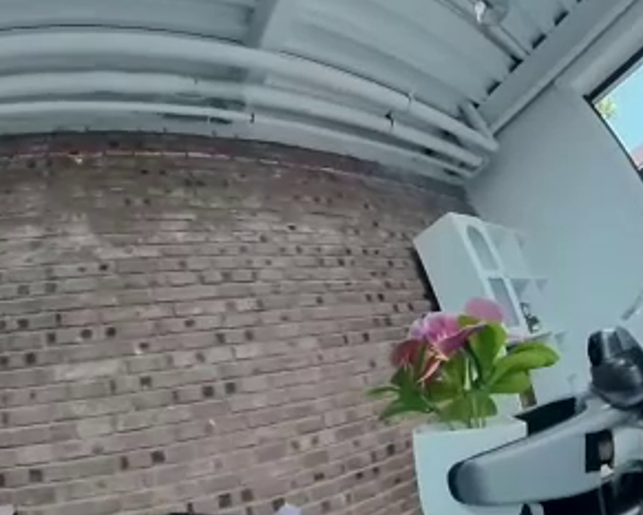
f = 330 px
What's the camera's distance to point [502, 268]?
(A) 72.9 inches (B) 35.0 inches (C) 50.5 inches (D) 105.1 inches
A
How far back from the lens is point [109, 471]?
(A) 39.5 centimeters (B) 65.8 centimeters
B
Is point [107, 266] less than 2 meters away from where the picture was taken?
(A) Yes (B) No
A
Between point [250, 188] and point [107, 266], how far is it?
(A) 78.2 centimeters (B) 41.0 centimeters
A
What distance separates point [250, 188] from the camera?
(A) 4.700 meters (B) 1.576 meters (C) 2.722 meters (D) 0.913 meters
B
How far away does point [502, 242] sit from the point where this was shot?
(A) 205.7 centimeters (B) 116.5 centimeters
A
